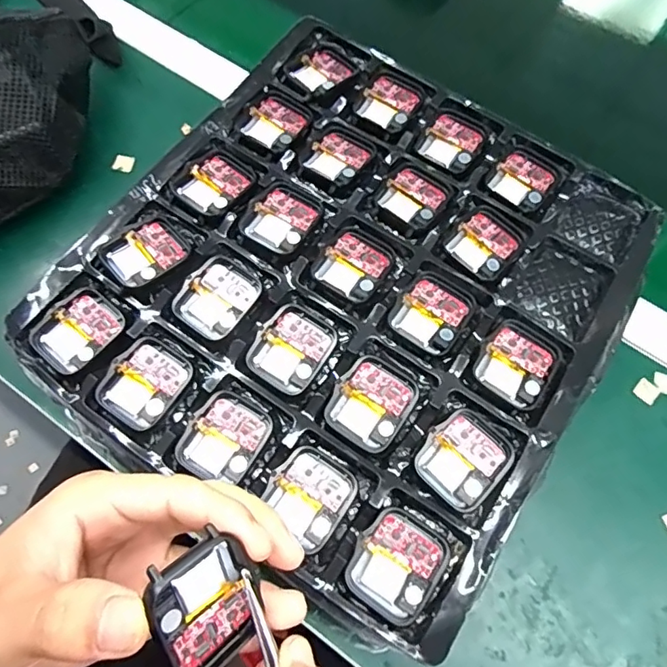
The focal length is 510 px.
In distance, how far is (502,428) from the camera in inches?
9.97

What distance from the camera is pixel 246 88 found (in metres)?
0.33

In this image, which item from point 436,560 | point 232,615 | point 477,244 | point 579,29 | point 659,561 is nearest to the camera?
point 232,615

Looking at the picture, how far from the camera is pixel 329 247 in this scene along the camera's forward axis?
0.945 ft

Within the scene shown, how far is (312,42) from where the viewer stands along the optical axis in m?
0.35

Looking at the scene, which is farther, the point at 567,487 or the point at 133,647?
the point at 567,487

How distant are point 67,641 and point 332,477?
4.91 inches

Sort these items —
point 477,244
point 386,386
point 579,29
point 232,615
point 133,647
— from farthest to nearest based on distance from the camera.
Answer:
point 579,29
point 477,244
point 386,386
point 232,615
point 133,647

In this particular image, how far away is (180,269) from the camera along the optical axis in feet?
0.93

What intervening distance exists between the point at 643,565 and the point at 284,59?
1.355 ft

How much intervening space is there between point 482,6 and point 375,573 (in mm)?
1264

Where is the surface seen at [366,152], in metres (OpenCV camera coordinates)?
(0.021, -0.112, 0.319)

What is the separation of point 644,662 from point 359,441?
0.799 feet

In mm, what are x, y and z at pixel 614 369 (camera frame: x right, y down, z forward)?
(213, 28, 389)

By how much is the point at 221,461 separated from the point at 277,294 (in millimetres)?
91

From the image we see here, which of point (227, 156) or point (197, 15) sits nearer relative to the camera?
point (227, 156)

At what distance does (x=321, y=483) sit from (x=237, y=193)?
17.2cm

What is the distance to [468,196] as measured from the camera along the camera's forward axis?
0.31 metres

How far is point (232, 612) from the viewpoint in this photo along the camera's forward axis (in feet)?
0.60

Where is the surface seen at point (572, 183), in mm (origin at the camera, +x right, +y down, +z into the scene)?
(147, -92, 317)

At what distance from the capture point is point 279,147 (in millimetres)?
317

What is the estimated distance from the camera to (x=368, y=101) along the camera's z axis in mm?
337

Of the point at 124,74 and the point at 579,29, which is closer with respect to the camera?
the point at 124,74
